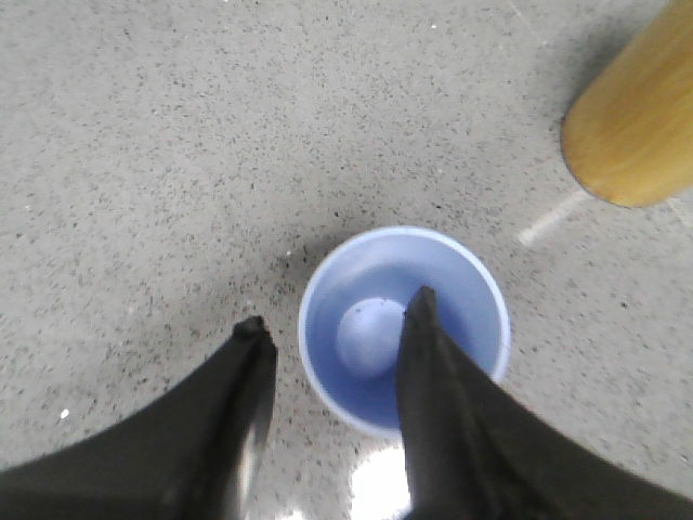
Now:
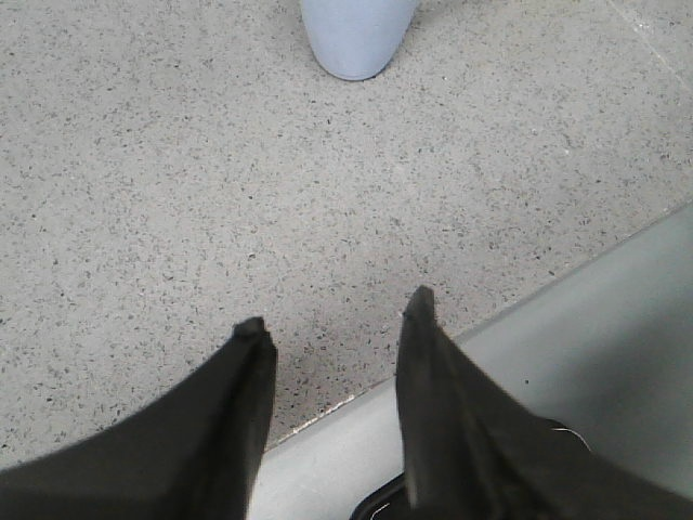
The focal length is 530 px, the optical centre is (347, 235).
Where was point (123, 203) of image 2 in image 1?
out of view
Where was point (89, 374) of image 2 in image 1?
out of view
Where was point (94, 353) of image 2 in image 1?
out of view
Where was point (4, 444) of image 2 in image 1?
out of view
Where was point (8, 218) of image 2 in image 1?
out of view
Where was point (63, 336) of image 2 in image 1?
out of view
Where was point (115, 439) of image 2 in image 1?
on the gripper
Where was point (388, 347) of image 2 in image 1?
out of view
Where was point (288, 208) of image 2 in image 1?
out of view
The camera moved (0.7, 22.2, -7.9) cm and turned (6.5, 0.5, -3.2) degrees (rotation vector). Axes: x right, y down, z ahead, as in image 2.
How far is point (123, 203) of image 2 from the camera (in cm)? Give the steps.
In image 1: out of view, so can't triangulate
Depth: about 31.9 cm
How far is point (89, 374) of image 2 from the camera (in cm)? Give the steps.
In image 1: out of view, so can't triangulate
Depth: about 28.3 cm
